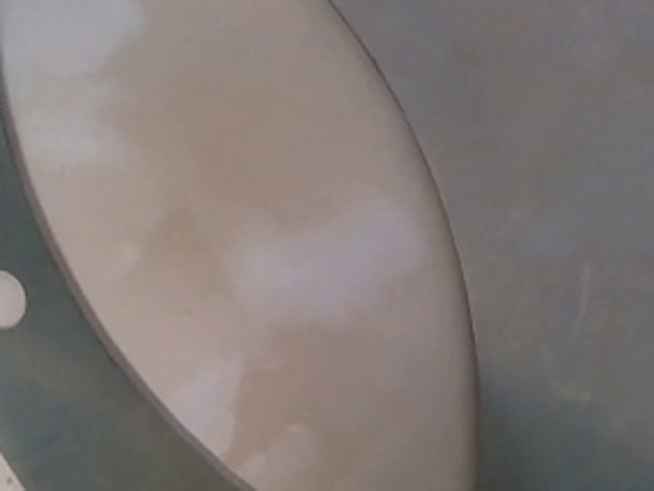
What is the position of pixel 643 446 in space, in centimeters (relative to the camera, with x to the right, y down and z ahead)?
(4.3, 2.7, 11.9)

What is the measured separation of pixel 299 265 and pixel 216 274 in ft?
0.037

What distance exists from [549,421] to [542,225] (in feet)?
0.088

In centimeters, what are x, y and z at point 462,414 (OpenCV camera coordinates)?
(1.8, 2.3, 12.0)

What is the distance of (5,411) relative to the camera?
0.121 m

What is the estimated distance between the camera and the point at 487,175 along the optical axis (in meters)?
0.126

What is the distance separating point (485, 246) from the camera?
0.124 meters

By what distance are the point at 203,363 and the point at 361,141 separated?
38mm

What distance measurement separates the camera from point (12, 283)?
0.408 ft

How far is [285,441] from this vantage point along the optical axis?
120mm

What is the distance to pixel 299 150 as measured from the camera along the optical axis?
128 millimetres

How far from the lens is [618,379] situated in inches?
4.75

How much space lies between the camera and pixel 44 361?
0.122m

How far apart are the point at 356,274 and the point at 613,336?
0.036m

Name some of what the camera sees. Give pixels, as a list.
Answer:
- flat metal keyring (616,301)
